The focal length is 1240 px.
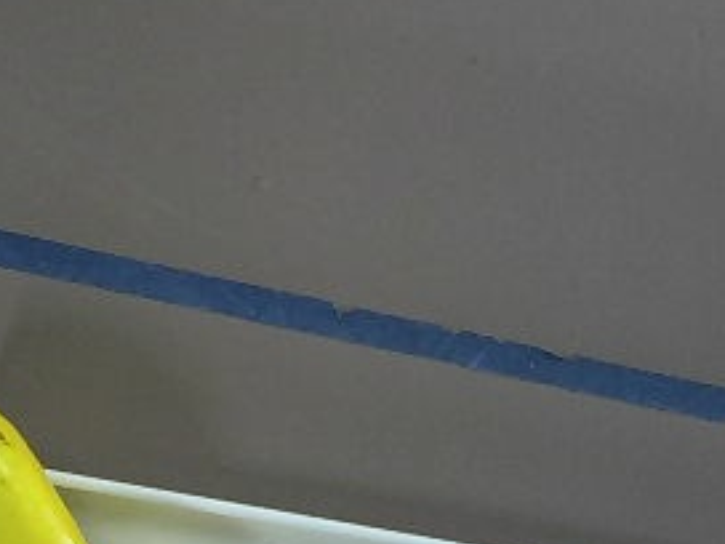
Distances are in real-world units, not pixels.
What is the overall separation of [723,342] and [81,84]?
197 mm

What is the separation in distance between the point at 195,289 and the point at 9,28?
0.290 ft

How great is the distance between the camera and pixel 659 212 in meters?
0.363

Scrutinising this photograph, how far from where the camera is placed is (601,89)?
1.186ft

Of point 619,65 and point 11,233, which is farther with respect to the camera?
point 619,65

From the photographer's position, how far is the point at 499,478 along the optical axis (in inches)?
13.92

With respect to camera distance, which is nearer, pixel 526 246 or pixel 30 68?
pixel 30 68

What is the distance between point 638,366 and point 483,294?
49 mm

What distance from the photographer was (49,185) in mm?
334

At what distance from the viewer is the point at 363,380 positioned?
1.141 ft

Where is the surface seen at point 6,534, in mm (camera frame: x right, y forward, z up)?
(-83, 289, -61)

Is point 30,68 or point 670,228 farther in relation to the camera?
point 670,228

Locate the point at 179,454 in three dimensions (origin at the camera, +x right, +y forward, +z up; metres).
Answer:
(-0.050, 0.339, -0.050)

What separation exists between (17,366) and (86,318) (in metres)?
0.022

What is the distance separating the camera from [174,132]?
341 millimetres

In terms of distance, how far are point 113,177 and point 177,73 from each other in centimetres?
3.4

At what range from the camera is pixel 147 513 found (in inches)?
13.18

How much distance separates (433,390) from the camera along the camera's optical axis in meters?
0.351

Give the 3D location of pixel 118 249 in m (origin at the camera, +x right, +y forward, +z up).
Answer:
(-0.067, 0.337, 0.006)

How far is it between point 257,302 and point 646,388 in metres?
0.114

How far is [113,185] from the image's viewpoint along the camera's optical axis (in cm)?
33.7
